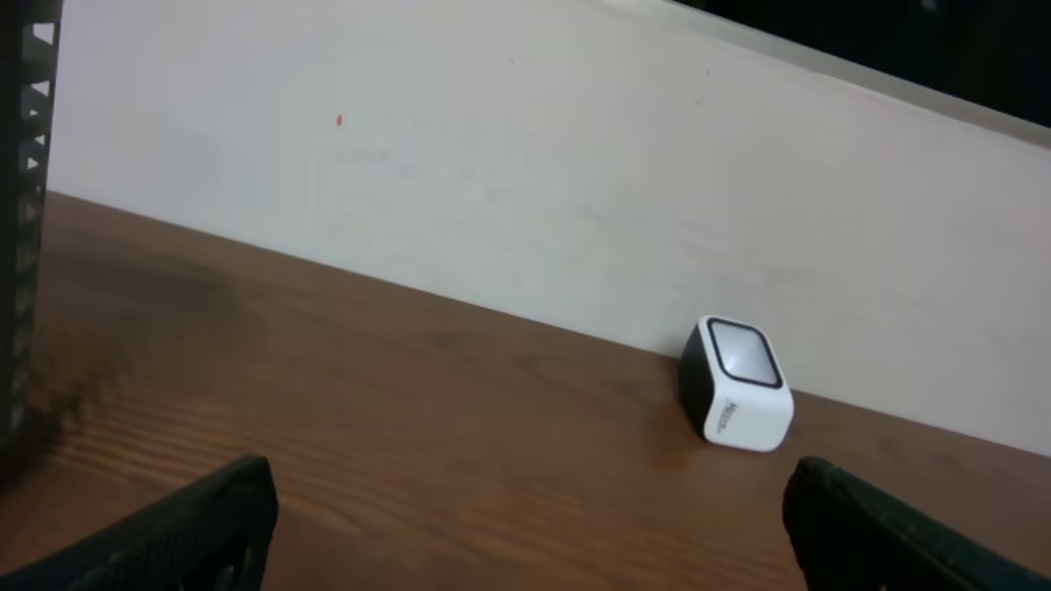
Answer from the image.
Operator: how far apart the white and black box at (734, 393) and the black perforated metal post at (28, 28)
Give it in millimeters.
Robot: 518 mm
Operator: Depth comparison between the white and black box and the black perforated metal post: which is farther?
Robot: the white and black box
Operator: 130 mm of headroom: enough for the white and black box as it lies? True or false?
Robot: true
